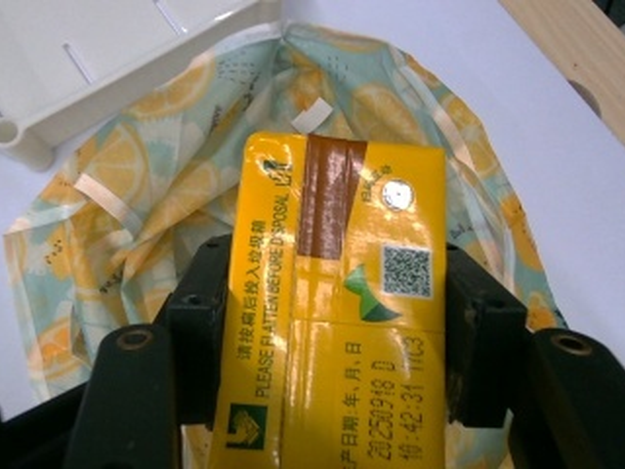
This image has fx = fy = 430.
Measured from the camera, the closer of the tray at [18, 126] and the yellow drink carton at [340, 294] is the yellow drink carton.
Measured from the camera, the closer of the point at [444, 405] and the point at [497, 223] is the point at [444, 405].
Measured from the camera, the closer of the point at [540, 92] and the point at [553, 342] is the point at [553, 342].
